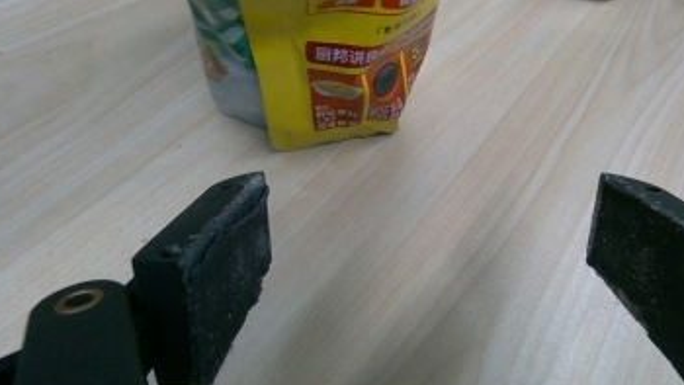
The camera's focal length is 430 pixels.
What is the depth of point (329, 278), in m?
0.131
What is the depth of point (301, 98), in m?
0.132
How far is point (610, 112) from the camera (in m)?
0.184
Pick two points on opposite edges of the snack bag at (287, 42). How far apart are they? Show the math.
Physical span: about 7.0 cm
Edges: (200, 42), (428, 42)
Apparent span = 428 - 200 = 228 px
